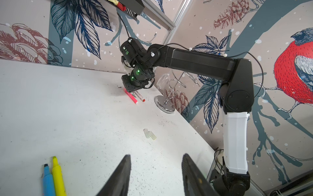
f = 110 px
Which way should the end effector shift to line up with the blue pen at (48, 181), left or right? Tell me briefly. left
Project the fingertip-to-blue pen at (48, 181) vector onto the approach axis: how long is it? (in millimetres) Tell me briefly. Still 64 mm.
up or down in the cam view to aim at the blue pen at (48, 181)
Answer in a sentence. Shift down.
